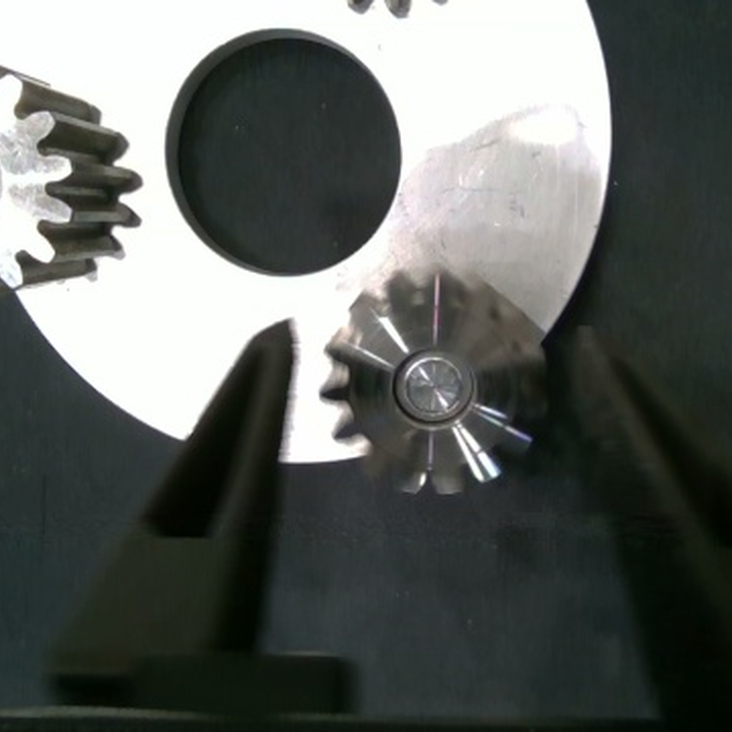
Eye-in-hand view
Input: How wide is the smaller gear at pixel <436, 352>, so I know how far to open the claw?
Output: about 1.5 in
Input: How far back from the lens is the silver disc?
Output: about 5.4 in
